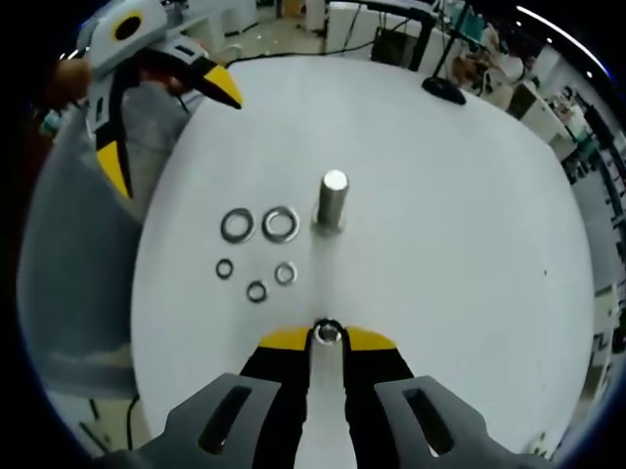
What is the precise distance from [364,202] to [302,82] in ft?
0.821

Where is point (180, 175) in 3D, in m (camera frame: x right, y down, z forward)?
(-0.172, -0.078, 0.203)

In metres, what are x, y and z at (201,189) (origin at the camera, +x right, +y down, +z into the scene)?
(-0.132, -0.055, 0.197)

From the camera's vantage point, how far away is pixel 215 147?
8.58 inches

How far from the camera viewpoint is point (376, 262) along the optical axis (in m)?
0.179

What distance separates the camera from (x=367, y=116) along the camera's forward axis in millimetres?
247

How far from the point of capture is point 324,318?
0.161 meters

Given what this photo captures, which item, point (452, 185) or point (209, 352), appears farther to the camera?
point (452, 185)

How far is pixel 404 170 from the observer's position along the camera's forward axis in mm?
217

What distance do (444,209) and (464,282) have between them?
8.4 cm

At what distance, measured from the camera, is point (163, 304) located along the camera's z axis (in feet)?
0.504

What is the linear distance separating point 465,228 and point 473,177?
95mm

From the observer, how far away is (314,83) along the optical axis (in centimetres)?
27.4

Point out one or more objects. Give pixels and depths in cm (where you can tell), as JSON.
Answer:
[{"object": "large bolt", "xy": [333, 198], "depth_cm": 13.6}, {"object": "small bolt", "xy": [327, 333]}]

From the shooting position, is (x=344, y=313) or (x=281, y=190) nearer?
(x=344, y=313)

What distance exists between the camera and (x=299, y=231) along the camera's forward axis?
0.185 metres

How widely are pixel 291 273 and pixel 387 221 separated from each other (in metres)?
0.103

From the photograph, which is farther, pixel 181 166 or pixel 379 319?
pixel 181 166
